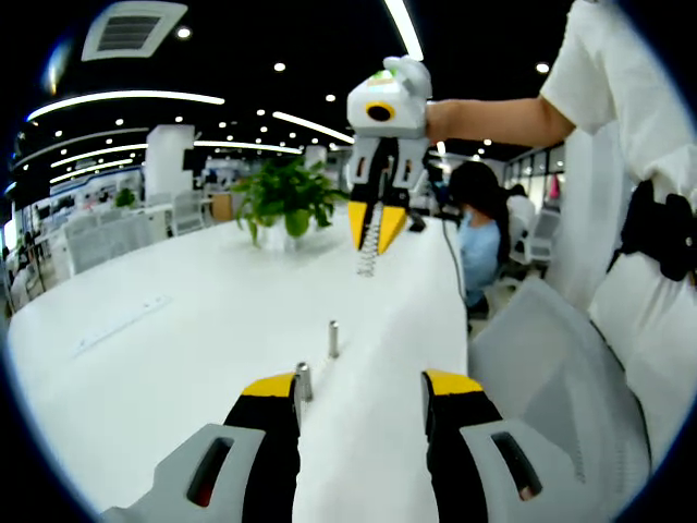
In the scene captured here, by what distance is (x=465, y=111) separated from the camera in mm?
235

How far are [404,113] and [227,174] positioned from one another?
6354 millimetres

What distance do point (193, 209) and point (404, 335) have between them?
320.5cm

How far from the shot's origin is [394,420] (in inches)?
8.51

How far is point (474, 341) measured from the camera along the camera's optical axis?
34.6 cm

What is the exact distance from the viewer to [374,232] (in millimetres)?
231

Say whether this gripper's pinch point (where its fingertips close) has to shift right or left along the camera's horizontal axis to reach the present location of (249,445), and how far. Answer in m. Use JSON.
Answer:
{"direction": "left", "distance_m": 0.036}

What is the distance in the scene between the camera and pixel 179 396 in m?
0.19

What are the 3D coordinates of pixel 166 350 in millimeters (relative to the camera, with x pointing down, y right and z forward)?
(133, -302, 255)

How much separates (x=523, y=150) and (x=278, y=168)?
20.977ft

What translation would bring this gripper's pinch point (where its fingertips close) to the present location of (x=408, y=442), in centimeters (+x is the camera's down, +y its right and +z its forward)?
(12.7, 5.2, 7.1)

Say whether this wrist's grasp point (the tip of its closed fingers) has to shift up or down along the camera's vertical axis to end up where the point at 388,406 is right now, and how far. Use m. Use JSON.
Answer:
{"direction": "down", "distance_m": 0.107}

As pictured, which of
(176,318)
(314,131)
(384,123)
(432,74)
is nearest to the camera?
(384,123)

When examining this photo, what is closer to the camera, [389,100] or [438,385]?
[438,385]

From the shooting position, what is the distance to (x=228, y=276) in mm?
525

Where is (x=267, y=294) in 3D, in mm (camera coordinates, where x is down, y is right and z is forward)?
(60, -189, 463)

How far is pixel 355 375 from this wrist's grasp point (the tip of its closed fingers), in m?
0.19

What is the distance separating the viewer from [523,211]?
74.23 inches

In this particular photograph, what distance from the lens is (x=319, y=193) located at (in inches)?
26.69

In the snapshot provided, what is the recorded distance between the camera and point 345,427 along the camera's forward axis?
0.672 ft

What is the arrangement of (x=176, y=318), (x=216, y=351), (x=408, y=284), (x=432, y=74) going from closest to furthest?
(x=216, y=351) < (x=176, y=318) < (x=408, y=284) < (x=432, y=74)

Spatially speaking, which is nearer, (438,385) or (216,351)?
(438,385)

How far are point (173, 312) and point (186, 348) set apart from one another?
129 mm

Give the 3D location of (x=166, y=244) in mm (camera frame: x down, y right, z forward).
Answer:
(-94, -817, 740)

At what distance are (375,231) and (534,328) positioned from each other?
0.805 feet

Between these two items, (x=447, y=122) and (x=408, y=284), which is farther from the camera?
(x=408, y=284)

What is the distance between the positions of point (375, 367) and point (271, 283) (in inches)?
12.80
